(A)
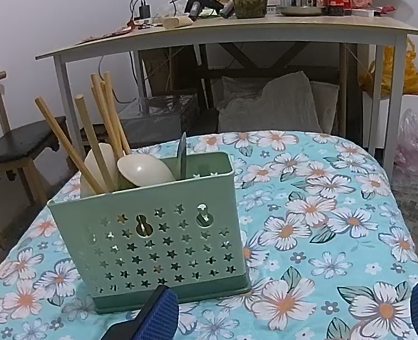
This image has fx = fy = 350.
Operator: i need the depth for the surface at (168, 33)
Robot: 912 millimeters
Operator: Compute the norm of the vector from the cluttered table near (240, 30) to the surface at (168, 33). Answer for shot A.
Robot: 207 millimeters
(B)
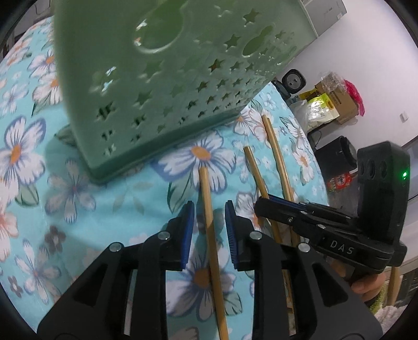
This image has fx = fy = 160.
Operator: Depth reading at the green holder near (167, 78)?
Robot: 60 millimeters
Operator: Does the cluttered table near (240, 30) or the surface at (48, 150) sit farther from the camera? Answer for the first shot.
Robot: the surface at (48, 150)
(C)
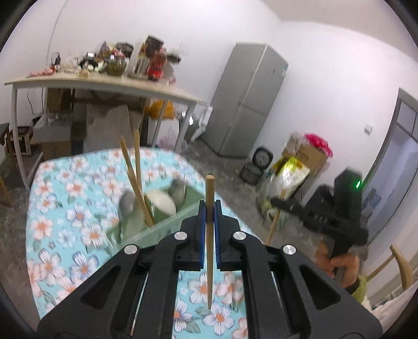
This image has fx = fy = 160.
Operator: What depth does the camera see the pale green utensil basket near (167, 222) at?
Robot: 212 millimeters
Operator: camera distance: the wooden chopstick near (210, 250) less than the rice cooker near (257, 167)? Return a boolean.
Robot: true
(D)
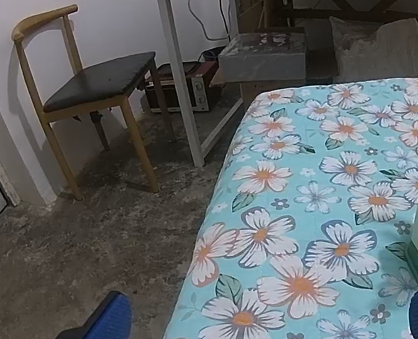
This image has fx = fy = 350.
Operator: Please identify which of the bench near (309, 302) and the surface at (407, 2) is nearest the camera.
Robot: the bench near (309, 302)
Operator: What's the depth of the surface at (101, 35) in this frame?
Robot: 1483 millimeters
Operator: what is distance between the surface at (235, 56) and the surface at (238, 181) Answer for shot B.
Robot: 111 millimeters
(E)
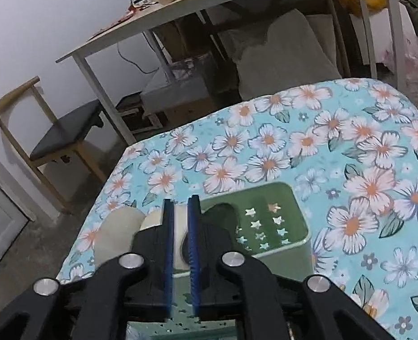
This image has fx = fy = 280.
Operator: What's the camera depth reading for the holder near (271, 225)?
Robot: 175 millimeters
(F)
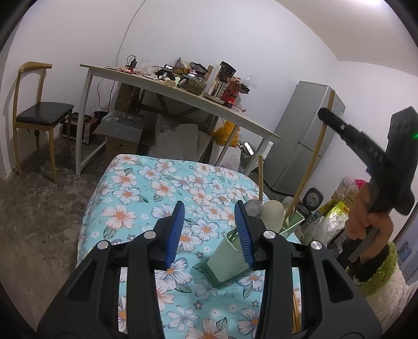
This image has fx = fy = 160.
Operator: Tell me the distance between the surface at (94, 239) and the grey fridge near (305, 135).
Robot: 2136 millimeters
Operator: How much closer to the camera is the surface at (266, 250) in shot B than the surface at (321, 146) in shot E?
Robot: 321 millimeters
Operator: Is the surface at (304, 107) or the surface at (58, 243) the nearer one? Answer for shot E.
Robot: the surface at (304, 107)
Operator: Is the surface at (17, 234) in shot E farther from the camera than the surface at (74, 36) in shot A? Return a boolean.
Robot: false
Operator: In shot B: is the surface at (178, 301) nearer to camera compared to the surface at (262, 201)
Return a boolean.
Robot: true
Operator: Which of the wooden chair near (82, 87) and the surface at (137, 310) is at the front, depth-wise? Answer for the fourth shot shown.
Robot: the surface at (137, 310)
